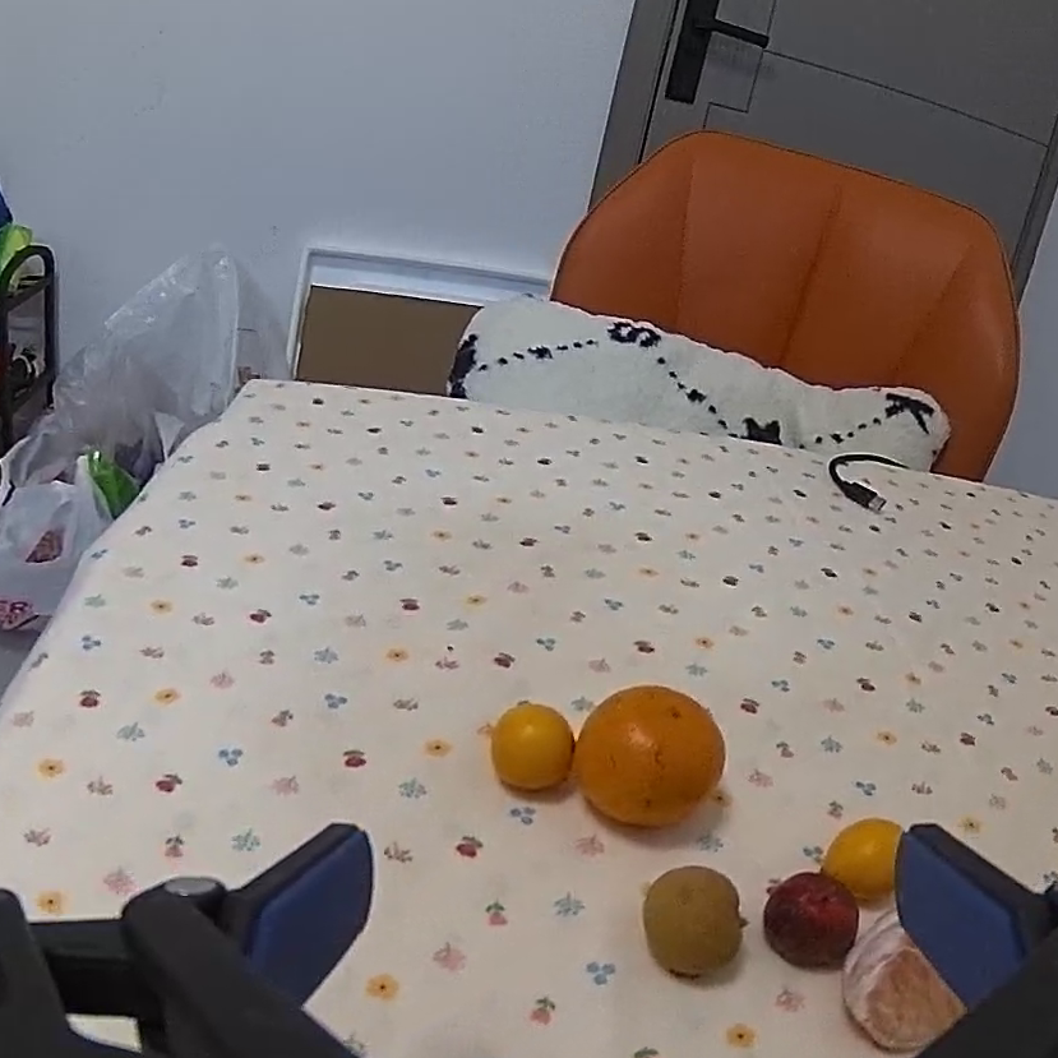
If the photo were flipped upside down, which of the small orange @ 532,742 or the dark red fruit @ 809,915 would end up nearer the bottom edge?
the small orange

To keep a tool well away from the dark red fruit @ 809,915, on which side of the small orange @ 532,742 should it wait, left or right in the image?
left

Slicing the image top to bottom at a point between the dark red fruit @ 809,915 and the small orange @ 532,742, would the small orange @ 532,742 be in the left or right half?
left

